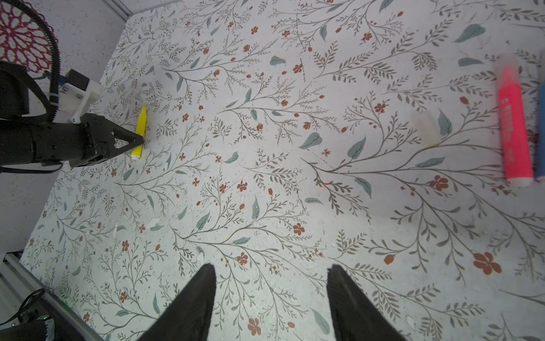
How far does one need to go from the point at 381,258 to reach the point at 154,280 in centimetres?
33.3

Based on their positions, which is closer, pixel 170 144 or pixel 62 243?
pixel 170 144

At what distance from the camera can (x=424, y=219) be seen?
20.7 centimetres

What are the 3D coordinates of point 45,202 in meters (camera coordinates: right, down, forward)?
(-0.644, 0.084, 0.547)

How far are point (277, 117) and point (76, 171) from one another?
53.9 cm

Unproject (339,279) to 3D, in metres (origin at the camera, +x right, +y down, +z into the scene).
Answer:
(0.028, 0.043, 0.082)

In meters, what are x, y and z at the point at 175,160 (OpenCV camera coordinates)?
(-0.184, -0.018, 0.365)

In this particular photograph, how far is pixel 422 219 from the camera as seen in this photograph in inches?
8.17

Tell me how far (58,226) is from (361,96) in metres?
0.682

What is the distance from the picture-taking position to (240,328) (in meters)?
0.248

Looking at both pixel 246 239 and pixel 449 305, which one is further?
pixel 246 239

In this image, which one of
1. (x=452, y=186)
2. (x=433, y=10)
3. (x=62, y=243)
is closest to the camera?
(x=452, y=186)

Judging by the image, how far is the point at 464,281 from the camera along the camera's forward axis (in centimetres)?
18.5

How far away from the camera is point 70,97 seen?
31.6cm

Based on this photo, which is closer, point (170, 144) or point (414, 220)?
point (414, 220)

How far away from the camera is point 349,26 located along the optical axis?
29.9 cm

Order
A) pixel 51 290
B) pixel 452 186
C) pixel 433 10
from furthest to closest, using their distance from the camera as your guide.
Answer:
pixel 51 290 > pixel 433 10 > pixel 452 186

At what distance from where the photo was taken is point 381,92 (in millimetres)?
255

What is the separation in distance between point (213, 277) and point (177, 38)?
55.2 centimetres

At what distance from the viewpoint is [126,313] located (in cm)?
31.8

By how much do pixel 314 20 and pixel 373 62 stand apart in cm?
13.4

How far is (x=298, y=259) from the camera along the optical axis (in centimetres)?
24.3

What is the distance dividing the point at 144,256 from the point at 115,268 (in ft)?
0.232
